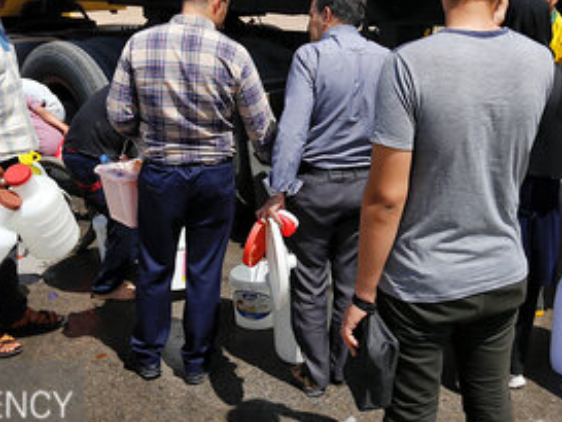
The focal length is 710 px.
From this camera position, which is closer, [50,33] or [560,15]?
[560,15]

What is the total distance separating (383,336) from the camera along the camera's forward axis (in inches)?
75.5

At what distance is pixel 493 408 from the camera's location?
2.09 m

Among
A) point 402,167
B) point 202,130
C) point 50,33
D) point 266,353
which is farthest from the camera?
point 50,33

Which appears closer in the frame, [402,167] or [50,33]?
[402,167]

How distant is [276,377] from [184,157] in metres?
1.15

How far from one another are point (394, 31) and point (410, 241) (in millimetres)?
2612

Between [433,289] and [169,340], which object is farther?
[169,340]

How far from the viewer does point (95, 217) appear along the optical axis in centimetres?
435

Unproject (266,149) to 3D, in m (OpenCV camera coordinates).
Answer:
(-0.06, -0.27, 3.05)

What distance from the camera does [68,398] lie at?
316cm

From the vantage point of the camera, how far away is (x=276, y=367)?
3.45 meters

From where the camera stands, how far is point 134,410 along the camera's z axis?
10.1 ft

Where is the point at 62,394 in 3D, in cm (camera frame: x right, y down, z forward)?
(-97, 81, 318)

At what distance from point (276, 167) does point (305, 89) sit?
0.34 metres

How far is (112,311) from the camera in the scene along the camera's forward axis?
400 centimetres

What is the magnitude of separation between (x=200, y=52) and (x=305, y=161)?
0.62 metres

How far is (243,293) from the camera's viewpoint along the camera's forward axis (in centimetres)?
360

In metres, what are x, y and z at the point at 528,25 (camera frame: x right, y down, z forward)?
(1.00, -0.76, 2.86)

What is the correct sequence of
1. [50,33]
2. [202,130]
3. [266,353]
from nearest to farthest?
1. [202,130]
2. [266,353]
3. [50,33]

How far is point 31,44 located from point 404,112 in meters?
5.03

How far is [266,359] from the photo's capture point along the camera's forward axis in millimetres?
3519

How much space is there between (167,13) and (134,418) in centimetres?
351
